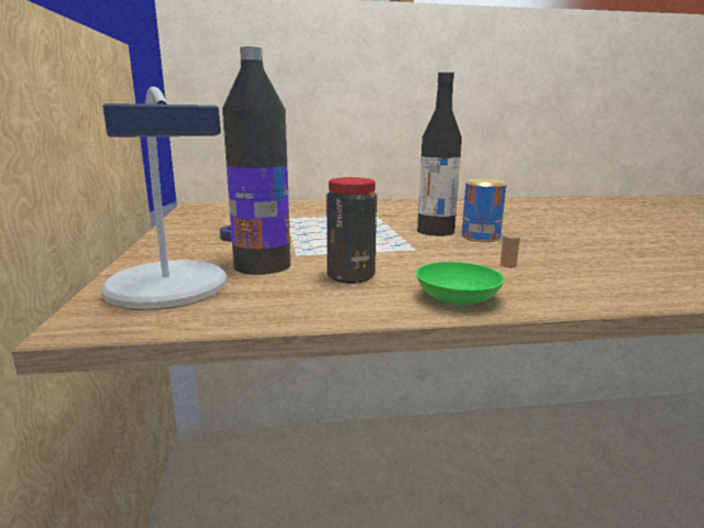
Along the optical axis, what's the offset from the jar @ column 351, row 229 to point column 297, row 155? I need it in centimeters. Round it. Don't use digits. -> Sixty-one centimetres.
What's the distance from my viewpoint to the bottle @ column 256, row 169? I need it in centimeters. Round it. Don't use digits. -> Sixty-four centimetres.
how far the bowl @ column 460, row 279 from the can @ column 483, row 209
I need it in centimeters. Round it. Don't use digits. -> Twenty-six centimetres.
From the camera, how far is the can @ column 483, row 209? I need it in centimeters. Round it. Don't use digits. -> Eighty-five centimetres.
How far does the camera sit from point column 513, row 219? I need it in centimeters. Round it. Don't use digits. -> One hundred seven centimetres.
